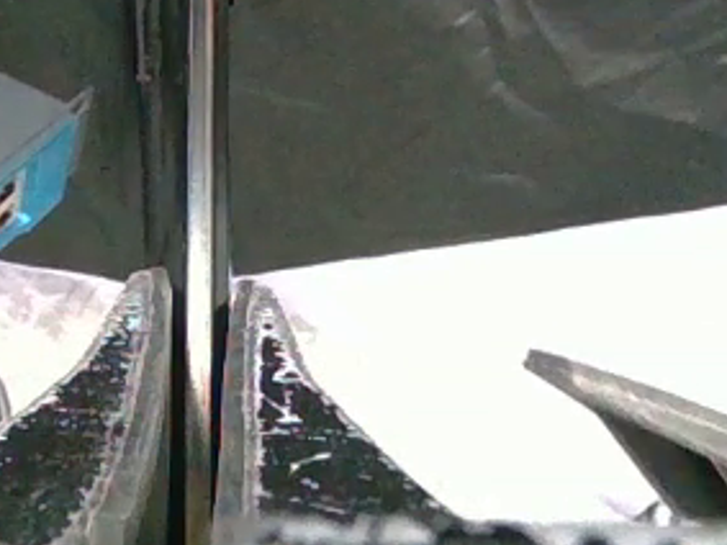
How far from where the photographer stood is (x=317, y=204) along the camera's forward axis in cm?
84.4

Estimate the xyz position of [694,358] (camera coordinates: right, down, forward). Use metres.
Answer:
(0.234, 0.059, 0.824)

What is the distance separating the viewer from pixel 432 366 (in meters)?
0.897

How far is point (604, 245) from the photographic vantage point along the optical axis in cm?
79.5

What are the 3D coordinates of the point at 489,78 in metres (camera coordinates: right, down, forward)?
(0.083, -0.131, 0.748)

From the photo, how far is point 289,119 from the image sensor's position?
2.660 feet

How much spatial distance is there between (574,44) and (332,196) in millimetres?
216

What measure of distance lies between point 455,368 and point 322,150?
20.8cm

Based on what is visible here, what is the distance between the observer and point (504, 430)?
0.904m

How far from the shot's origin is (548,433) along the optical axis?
0.899 metres

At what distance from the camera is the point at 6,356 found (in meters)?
0.737

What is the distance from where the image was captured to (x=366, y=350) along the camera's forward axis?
901 mm

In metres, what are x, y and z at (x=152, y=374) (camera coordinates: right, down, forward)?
(-0.020, 0.010, 0.106)

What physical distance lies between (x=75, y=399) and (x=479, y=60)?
671 millimetres

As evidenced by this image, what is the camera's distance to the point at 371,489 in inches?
3.19

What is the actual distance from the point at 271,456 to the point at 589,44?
2.197 ft
